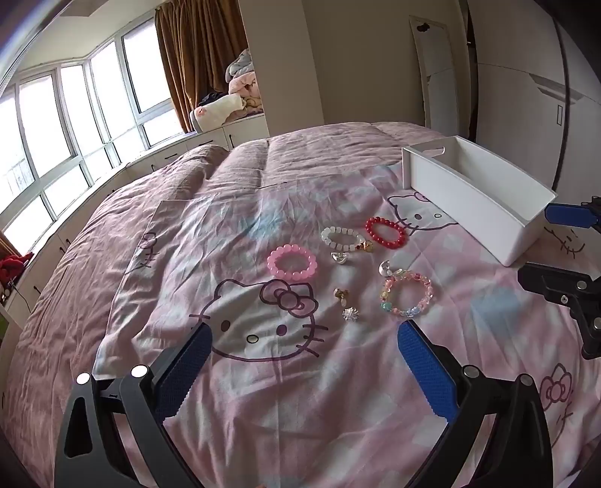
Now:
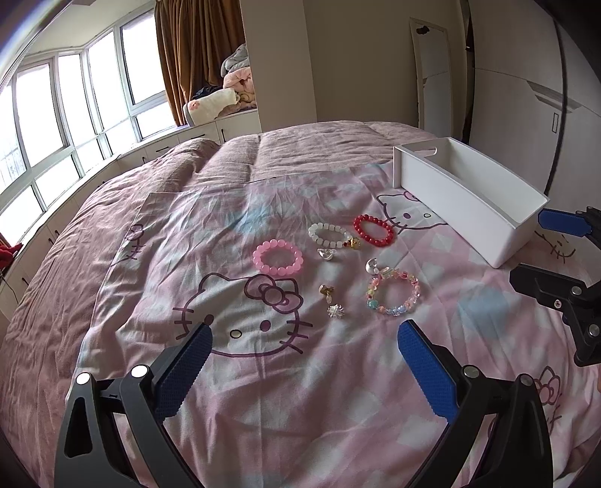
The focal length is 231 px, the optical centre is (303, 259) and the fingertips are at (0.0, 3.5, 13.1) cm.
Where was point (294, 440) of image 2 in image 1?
[311, 442]
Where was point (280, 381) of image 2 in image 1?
[297, 385]
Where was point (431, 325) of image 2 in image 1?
[444, 326]
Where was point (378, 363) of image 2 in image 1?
[393, 364]
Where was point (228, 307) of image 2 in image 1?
[244, 312]
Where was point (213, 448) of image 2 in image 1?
[231, 451]
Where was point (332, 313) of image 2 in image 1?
[347, 316]
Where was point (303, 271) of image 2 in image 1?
[317, 275]
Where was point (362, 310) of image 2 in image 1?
[376, 312]
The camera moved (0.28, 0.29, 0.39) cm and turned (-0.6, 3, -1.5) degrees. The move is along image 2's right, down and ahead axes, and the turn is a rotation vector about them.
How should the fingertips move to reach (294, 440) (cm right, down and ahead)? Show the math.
Match in image 1: (311, 442)
Lens distortion: too large to triangulate
Depth by eye ≈ 17.0 cm
Right of the camera ≈ -0.8 cm
Down from the camera ≈ 17.2 cm
Offset = (right, down, depth) − fingertips = (-0.8, 17.2, 17.0) − (0.0, 3.5, 13.1) = (-0.8, 13.7, 3.9) cm
Between the fingers? no
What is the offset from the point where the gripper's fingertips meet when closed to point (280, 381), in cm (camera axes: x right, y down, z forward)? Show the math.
Match in image 1: (297, 385)
Lens distortion: too large to triangulate
Depth by eye ≈ 21.3 cm
Right of the camera ≈ -2.3 cm
Down from the camera ≈ 12.6 cm
Offset = (right, down, depth) − fingertips = (-2.3, 12.6, 21.3) − (0.0, 3.5, 13.1) = (-2.3, 9.1, 8.2) cm
Between the fingers? no
